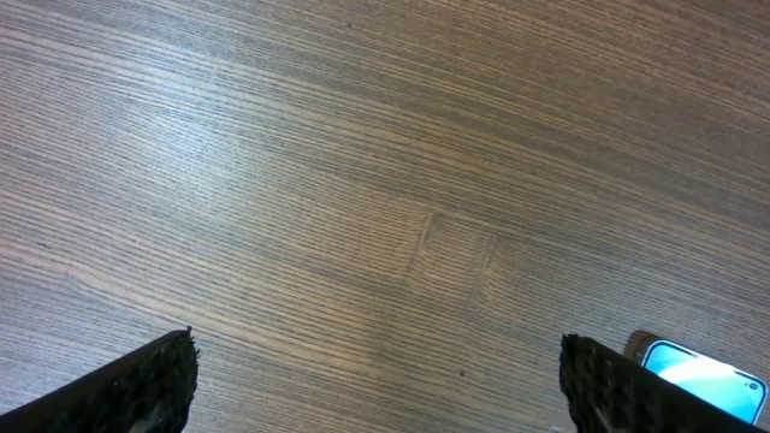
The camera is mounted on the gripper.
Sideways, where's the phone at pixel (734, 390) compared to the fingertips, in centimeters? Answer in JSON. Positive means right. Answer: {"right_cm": 19}
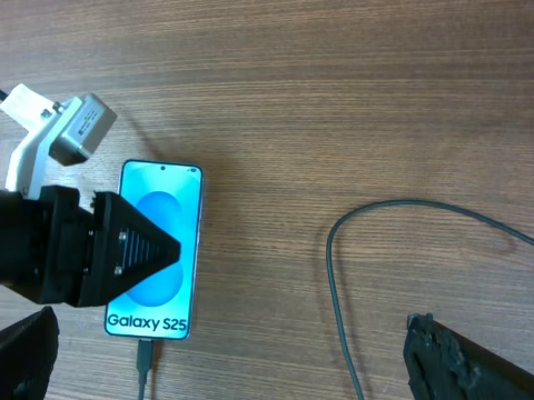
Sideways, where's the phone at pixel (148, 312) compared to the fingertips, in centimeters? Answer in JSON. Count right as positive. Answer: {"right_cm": -7}
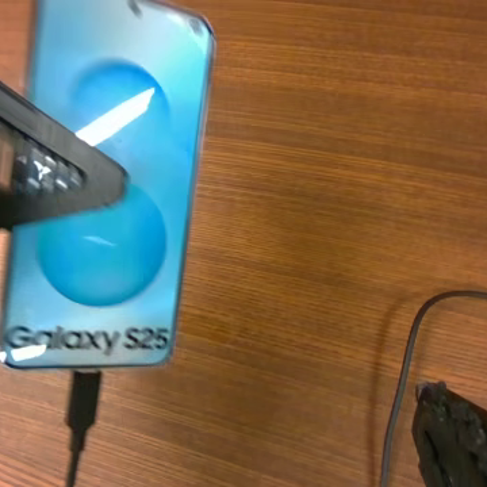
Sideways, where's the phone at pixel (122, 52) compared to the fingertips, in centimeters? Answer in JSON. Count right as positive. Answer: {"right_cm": -3}
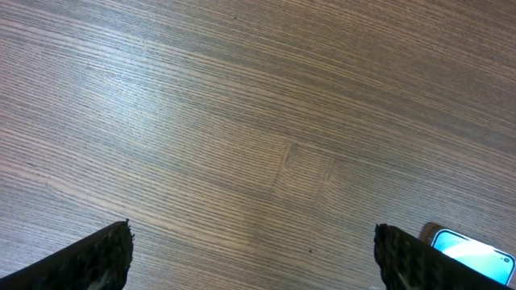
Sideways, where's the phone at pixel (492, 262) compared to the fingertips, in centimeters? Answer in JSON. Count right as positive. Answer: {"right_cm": 19}
